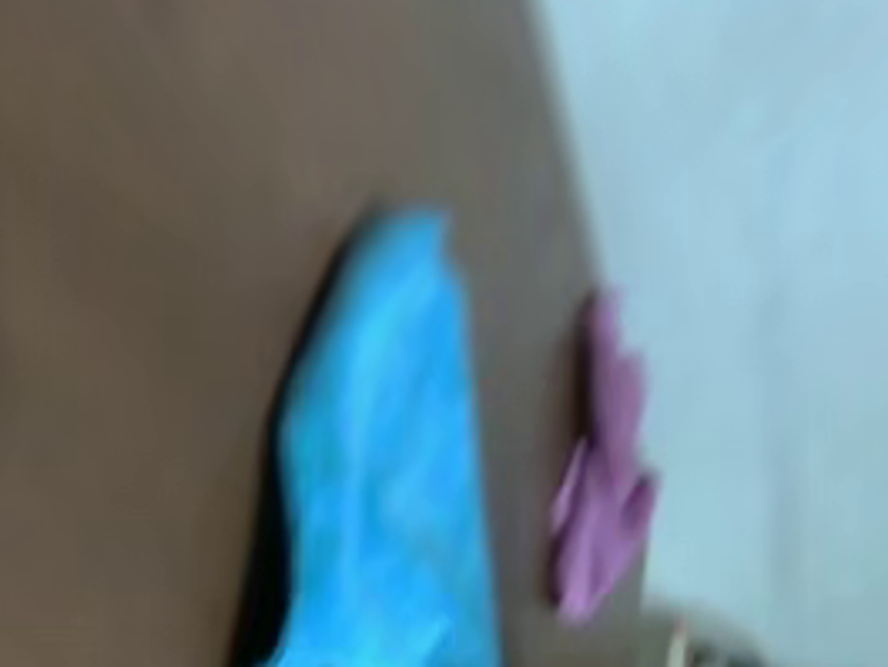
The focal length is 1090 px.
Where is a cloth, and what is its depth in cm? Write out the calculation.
Location: (608, 491)
Opposite edges: (587, 614), (629, 353)
Size in pixels = sqrt((629 - 587)^2 + (614 - 353)^2) = 264 px
Real size: about 19.2 cm
Depth = focal length * real size / size in pixels = 1090 * 19.2 / 264 = 79.3 cm
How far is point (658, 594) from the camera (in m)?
1.380
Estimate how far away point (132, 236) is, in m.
0.293
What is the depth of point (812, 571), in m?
1.259
